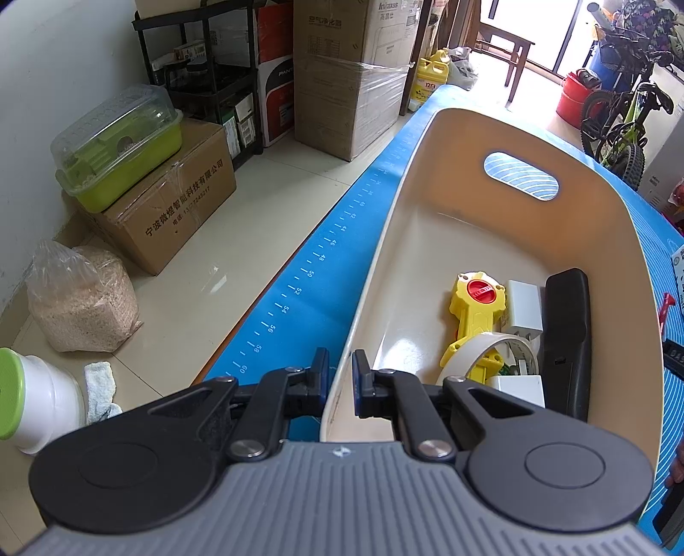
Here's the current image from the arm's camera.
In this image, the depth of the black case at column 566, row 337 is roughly 8.8 in.
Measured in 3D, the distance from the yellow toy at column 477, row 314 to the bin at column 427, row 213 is 5.1 in.
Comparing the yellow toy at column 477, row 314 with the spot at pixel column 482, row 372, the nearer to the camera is the spot at pixel column 482, row 372.
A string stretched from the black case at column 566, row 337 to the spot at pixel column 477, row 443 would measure 8.9 in.
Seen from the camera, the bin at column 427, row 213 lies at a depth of 12.4 in.
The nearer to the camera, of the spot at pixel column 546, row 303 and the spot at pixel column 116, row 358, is the spot at pixel column 546, row 303.
